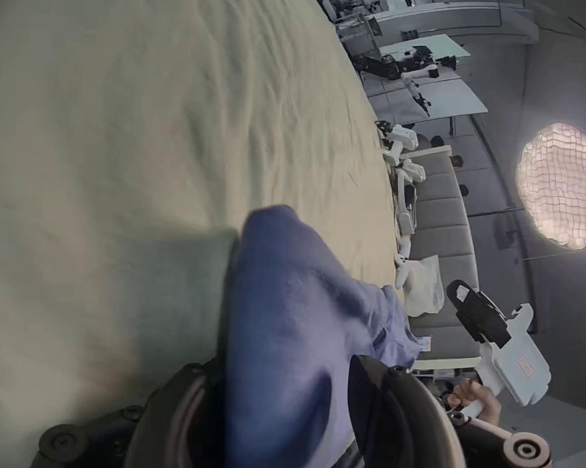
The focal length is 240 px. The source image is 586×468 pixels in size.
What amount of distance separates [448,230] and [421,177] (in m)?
0.298

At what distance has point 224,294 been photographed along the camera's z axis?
0.375 ft

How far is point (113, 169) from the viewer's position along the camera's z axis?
2.87 inches

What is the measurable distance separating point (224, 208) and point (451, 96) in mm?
3485

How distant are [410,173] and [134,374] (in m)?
1.279

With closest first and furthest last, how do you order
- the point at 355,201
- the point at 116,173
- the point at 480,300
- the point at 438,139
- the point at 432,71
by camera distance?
the point at 116,173
the point at 480,300
the point at 355,201
the point at 432,71
the point at 438,139

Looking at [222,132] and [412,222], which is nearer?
[222,132]

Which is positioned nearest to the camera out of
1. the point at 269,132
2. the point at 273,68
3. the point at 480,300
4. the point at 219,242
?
the point at 219,242

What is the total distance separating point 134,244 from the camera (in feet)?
0.255

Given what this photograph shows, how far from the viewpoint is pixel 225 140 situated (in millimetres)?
132

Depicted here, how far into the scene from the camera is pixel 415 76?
197.6 cm

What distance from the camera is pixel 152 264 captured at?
0.084m

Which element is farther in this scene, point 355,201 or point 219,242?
point 355,201

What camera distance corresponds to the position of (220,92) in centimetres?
13.2

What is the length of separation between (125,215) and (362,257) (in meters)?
0.336

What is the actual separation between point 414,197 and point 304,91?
2.842 ft

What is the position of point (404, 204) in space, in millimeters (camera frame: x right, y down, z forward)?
(439, -126, 878)

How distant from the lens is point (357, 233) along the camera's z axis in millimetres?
355

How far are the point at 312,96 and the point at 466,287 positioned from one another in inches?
13.33

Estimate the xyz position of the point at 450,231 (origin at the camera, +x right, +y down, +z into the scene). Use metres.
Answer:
(0.762, -0.031, 0.993)

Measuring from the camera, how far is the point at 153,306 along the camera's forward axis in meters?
0.080

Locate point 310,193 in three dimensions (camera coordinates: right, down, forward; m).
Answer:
(0.017, -0.039, 0.224)

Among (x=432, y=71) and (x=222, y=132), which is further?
(x=432, y=71)
